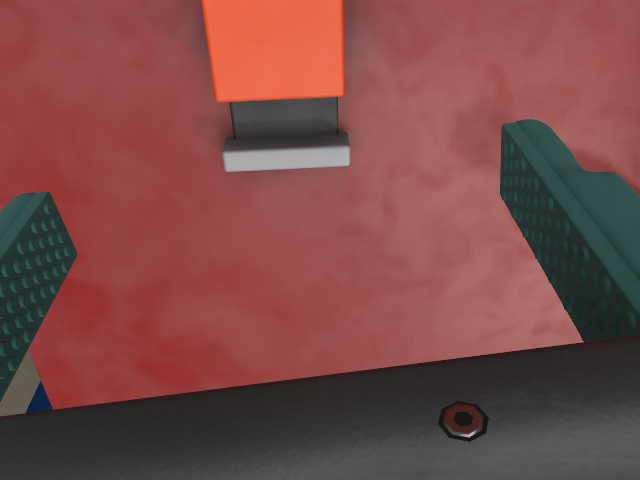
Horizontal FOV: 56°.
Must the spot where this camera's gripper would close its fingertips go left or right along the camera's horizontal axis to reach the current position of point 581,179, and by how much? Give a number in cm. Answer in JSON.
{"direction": "right", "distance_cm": 6.1}

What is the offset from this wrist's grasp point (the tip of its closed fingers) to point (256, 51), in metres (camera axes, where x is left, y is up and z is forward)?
(0.016, 0.068, 0.104)

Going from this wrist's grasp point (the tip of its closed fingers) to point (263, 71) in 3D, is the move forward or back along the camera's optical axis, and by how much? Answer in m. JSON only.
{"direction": "forward", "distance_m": 0.109}

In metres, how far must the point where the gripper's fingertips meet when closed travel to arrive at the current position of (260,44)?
0.12

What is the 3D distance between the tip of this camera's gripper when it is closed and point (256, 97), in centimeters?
12.7

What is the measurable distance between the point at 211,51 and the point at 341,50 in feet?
0.18

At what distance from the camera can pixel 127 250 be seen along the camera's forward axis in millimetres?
356

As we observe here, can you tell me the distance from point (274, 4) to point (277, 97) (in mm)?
39

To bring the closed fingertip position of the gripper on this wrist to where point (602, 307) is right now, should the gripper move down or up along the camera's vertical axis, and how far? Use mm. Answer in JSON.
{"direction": "down", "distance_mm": 23}

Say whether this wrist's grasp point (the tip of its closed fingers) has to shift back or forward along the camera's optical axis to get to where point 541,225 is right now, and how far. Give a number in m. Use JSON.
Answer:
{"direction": "back", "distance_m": 0.029}

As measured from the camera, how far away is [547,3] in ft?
0.94

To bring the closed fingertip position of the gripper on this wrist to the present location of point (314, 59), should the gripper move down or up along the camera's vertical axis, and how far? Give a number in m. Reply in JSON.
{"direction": "up", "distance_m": 0.065}

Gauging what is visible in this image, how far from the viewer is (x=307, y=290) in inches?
14.82

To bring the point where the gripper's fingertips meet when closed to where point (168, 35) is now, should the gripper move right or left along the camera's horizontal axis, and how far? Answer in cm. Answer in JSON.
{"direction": "left", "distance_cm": 6.2}

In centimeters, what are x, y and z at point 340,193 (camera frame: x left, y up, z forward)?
(-1.2, 2.6, 33.9)

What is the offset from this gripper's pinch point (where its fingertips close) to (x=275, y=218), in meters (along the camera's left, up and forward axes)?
(0.015, 0.000, 0.195)

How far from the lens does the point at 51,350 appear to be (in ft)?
1.30

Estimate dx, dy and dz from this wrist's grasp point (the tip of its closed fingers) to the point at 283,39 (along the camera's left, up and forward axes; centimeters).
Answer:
(0.5, 7.2, 10.1)

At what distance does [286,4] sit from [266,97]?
41 mm

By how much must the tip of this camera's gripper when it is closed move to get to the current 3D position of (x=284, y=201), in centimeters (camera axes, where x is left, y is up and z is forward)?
(1.0, 1.0, 18.9)
